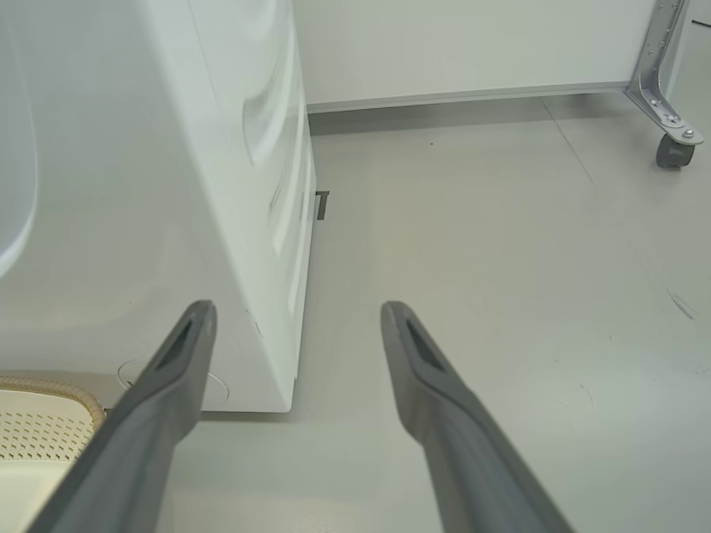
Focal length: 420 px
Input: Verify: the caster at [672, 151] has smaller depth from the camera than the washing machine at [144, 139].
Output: no
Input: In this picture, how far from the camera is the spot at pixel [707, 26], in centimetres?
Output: Depth: 117.3 centimetres.
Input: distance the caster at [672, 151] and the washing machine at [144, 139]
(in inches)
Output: Looks like 30.8 inches.
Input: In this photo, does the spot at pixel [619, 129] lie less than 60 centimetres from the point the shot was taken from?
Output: no
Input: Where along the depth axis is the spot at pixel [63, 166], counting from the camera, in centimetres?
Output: 22.1 centimetres or so.
